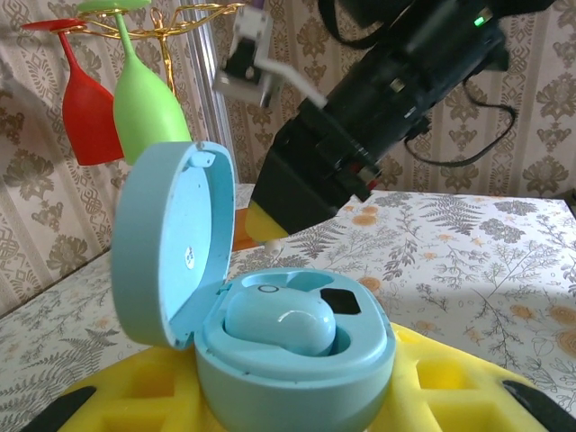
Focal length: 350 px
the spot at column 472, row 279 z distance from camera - 42.4 centimetres
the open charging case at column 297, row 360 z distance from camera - 5.5 centimetres
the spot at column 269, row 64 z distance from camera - 21.8 centimetres
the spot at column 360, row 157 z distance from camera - 20.2 centimetres
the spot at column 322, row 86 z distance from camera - 71.9 centimetres
